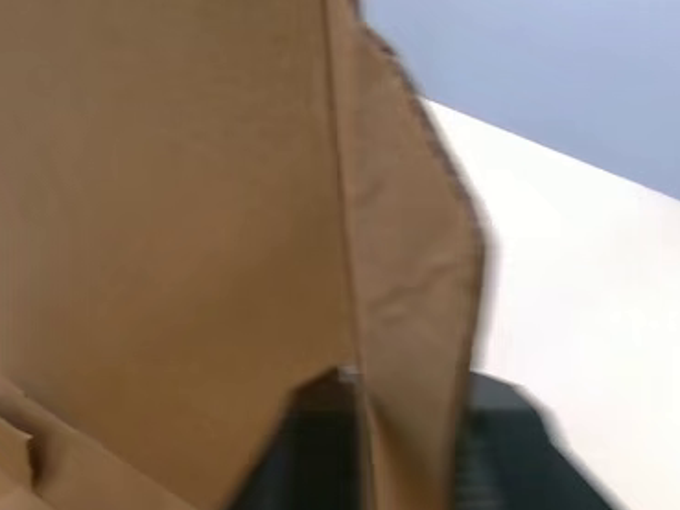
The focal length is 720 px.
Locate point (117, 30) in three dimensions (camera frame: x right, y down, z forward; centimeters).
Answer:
(-3.5, -3.5, 11.7)

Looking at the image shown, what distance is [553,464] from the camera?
6.7 centimetres

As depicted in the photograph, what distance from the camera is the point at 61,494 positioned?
0.277 meters

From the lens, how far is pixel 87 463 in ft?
0.885

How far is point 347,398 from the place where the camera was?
0.075 meters

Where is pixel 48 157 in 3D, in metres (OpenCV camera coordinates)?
(-0.062, -0.021, 0.156)

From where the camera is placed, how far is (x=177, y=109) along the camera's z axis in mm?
118

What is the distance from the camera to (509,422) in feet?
0.229

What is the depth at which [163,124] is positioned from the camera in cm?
12.2

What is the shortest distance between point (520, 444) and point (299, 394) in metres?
0.024

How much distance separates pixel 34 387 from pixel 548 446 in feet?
0.828

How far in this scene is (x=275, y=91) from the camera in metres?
0.101

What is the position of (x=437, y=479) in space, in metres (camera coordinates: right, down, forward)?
(0.011, 0.025, 0.078)

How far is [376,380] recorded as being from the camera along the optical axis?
0.084 metres
